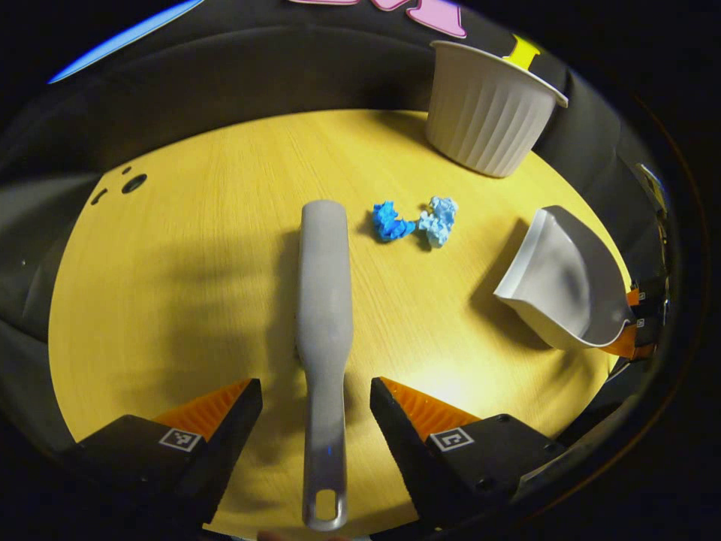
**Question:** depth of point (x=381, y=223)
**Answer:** about 21.4 centimeters

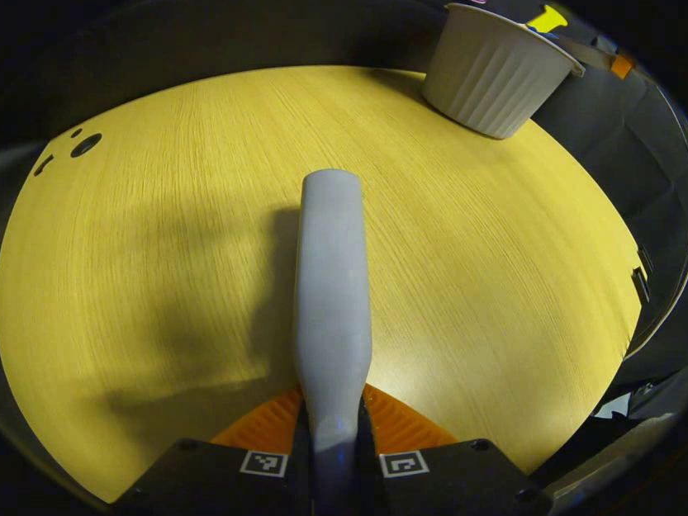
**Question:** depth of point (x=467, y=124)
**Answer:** about 29.3 centimeters

